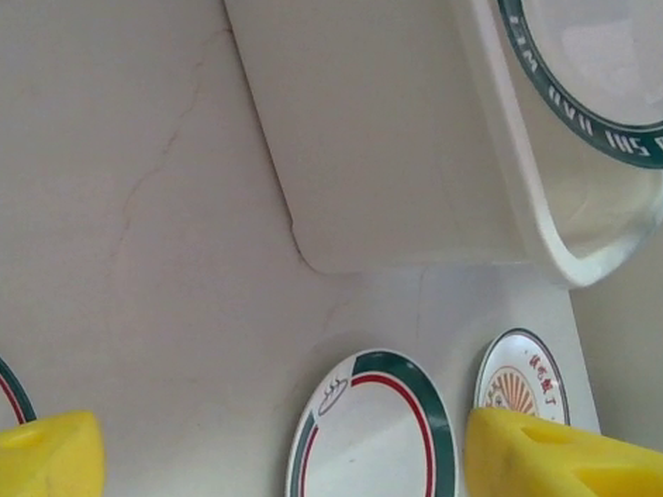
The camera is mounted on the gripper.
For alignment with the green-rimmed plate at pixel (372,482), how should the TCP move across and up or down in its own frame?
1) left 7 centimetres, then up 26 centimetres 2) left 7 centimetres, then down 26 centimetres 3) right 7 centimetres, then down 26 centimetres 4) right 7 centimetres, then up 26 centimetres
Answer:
3)
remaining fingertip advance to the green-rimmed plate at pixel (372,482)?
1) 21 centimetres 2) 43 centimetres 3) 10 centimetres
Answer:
1)
